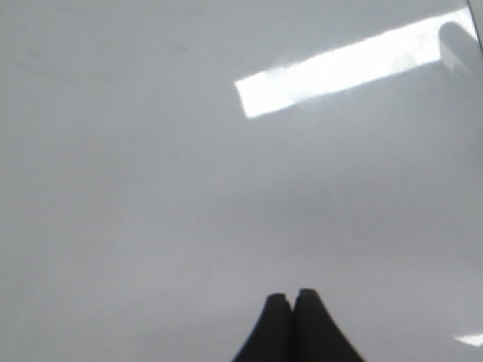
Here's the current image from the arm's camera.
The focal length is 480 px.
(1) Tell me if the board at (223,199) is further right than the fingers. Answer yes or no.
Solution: No.
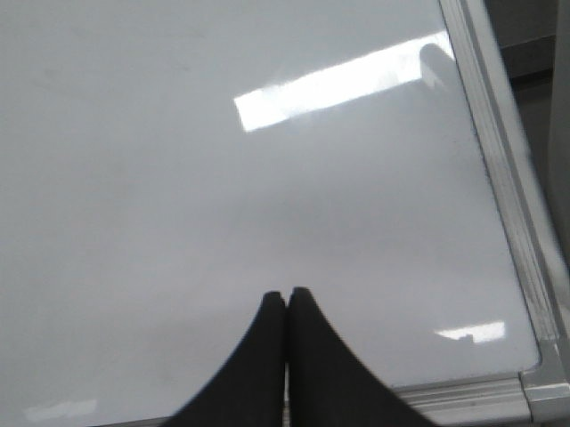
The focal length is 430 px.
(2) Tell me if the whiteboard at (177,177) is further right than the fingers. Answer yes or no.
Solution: No.
